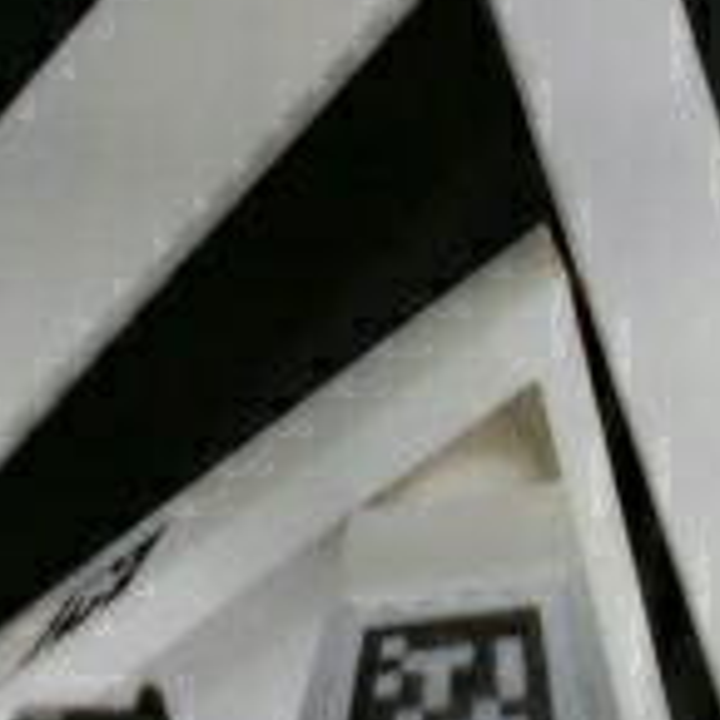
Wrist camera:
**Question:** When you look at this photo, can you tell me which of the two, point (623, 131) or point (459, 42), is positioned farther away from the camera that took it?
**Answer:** Point (459, 42)

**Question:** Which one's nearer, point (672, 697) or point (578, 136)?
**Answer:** Point (578, 136)

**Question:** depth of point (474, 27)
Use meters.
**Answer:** 0.128 metres

